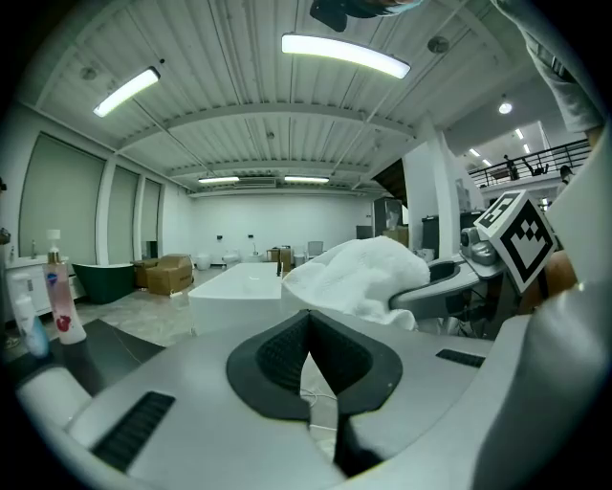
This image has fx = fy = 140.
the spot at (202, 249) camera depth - 467cm
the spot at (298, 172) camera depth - 411cm
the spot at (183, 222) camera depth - 405cm
